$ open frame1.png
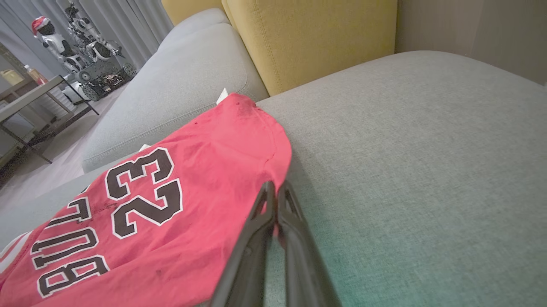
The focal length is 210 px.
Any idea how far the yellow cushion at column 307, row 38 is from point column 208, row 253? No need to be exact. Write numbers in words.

Seventeen inches

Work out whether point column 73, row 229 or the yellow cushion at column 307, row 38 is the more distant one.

The yellow cushion at column 307, row 38

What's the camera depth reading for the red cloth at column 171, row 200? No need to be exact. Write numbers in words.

Eight inches

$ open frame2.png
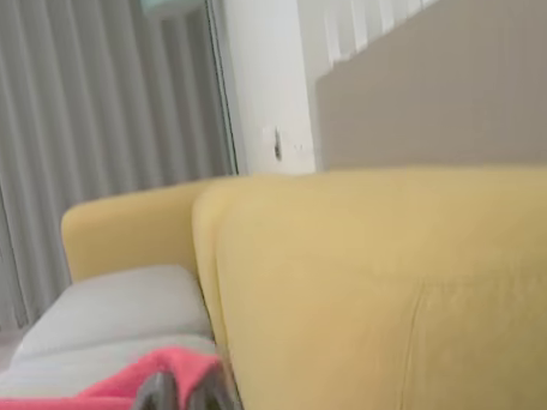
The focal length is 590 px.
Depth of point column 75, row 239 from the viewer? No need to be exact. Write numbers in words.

One hundred three inches

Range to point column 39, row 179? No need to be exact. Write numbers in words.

One hundred thirty-two inches

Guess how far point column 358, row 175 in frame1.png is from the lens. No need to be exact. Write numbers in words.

Seven inches

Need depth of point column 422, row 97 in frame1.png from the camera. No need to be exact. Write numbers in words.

Nine inches

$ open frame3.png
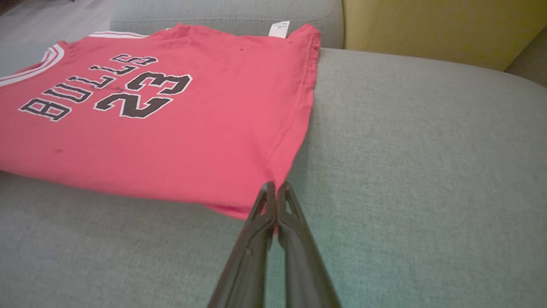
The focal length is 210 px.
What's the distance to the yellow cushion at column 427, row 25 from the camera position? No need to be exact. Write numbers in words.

Thirteen inches

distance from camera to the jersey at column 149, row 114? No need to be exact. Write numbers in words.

Eight inches

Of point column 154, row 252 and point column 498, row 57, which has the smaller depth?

Point column 154, row 252

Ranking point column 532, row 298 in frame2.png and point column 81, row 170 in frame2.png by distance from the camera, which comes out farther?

Point column 81, row 170 in frame2.png

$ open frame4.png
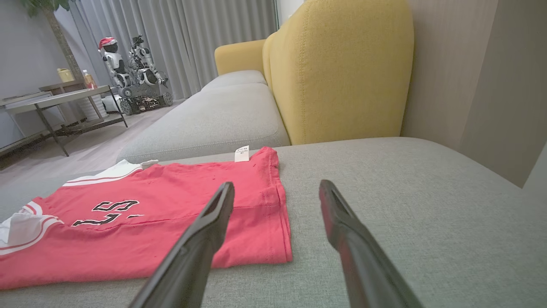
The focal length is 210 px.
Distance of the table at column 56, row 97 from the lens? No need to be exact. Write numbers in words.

Sixty-one inches

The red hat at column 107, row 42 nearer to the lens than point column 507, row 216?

No

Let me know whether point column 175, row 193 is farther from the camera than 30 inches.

No

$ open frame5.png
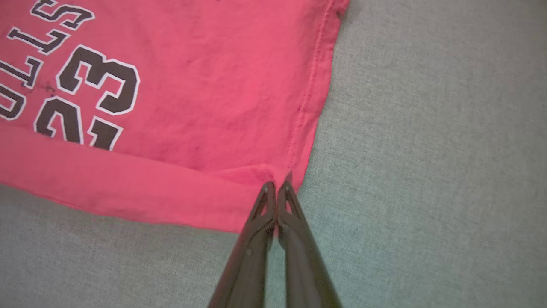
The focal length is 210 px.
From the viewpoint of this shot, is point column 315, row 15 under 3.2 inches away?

No

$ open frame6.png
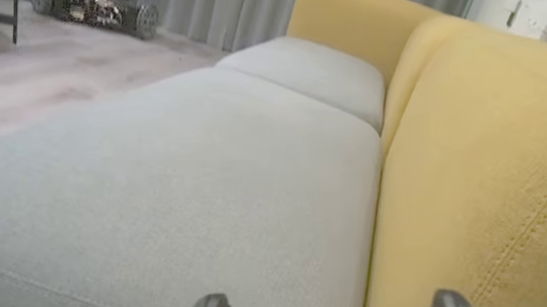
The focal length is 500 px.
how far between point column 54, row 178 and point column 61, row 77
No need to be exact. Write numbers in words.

Sixty-six inches

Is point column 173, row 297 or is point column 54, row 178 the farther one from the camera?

Point column 54, row 178

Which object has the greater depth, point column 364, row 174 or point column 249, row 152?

Point column 364, row 174

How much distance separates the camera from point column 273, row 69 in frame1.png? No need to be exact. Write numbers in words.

Eighteen inches

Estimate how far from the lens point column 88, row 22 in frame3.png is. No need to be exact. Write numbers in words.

Forty-seven inches

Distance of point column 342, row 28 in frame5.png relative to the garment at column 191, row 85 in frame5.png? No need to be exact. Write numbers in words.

Five inches

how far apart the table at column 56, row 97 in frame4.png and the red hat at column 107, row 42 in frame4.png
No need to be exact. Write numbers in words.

Seventy-five inches

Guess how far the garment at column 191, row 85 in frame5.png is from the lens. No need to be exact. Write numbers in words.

Six inches

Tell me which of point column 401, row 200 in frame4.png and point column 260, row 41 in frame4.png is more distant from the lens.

Point column 260, row 41 in frame4.png

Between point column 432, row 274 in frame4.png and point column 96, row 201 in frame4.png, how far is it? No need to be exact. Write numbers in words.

Seventeen inches

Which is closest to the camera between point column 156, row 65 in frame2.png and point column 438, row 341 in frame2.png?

Point column 438, row 341 in frame2.png

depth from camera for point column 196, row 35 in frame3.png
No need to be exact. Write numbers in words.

Twelve inches

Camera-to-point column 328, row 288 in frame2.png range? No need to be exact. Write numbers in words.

Sixteen inches

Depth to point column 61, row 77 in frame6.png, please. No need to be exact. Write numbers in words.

Eighty-six inches

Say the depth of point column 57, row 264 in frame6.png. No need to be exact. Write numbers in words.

Twenty inches

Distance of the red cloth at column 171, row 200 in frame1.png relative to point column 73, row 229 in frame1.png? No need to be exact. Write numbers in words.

Four inches

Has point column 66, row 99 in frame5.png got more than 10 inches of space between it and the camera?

No

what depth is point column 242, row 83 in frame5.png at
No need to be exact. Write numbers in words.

Six inches

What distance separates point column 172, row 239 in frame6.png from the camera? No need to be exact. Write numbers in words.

Twenty-two inches

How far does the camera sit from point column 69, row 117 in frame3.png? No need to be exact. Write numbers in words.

Eight inches

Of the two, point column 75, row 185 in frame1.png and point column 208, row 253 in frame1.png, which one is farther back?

Point column 75, row 185 in frame1.png

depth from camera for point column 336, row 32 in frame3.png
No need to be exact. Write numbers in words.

Eighteen inches

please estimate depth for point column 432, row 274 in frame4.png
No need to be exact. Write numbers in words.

Seven inches

